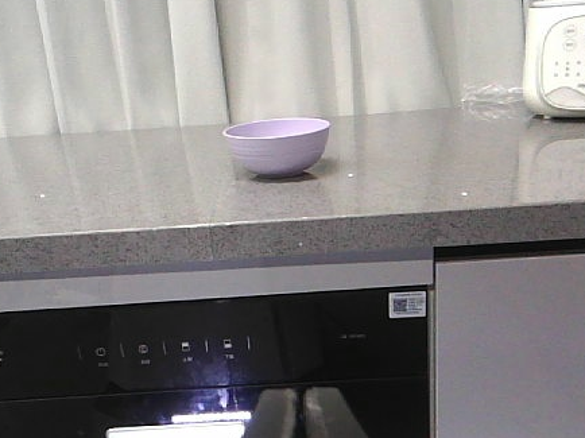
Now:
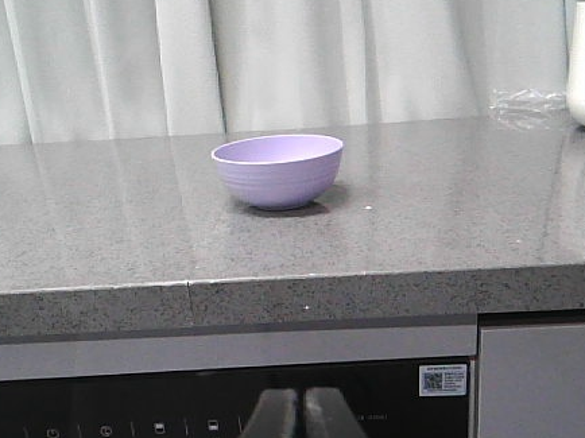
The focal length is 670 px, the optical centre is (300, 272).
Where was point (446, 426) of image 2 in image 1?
[411, 342]
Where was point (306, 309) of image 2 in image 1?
[300, 245]
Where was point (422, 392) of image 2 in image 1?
[391, 315]
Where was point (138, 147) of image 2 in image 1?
[154, 136]
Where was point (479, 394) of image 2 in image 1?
[436, 315]
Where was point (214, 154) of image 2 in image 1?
[225, 132]
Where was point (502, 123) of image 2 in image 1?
[471, 113]
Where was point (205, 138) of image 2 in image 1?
[213, 127]
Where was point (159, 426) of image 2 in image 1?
[185, 345]
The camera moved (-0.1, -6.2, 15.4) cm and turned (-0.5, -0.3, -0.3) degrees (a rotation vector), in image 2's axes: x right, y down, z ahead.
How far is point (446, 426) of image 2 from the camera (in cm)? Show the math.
Same point in image 1: (411, 342)
Lens distortion: small
Corrected for the turn = (411, 342) rotated by (0.5, 0.3, 0.3) degrees = (414, 337)
Disparity in y = 337 − 426 = -89 px
Pixels from centre = 337 − 272 = 65 px
Depth = (focal length × move down − pixels from centre × move ahead) ÷ disparity = (670 × (-6.2) − 65 × 15.4) ÷ (-89) = (-4154 − 1001) ÷ (-89) = -5155 ÷ (-89) = 57.9 cm
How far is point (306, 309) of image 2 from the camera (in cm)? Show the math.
Same point in image 1: (300, 245)
Lens distortion: small
Corrected for the turn = (300, 245) rotated by (0.5, 0.3, 0.3) degrees = (304, 239)
Disparity in y = 239 − 309 = -70 px
Pixels from centre = 239 − 272 = -33 px
Depth = (focal length × move down − pixels from centre × move ahead) ÷ disparity = (670 × (-6.2) − (-33) × 15.4) ÷ (-70) = (-4154 − (-508.2)) ÷ (-70) = -3645.8 ÷ (-70) = 52.1 cm
